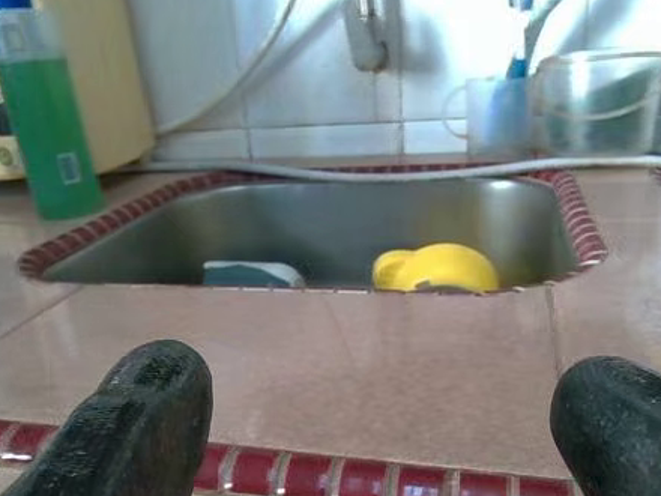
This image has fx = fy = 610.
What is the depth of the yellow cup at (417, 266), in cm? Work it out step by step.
Physical size ≈ 11.1 cm
Endpoints: (373, 266), (493, 268)
Apparent size = sqrt((493 - 373)^2 + (268 - 266)^2) = 120 px
Depth = focal length * physical size / apparent size = 610 * 11.1 / 120 = 56.4 cm
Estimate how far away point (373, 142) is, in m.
0.710
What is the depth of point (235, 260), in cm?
69.4
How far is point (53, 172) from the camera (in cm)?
53.6
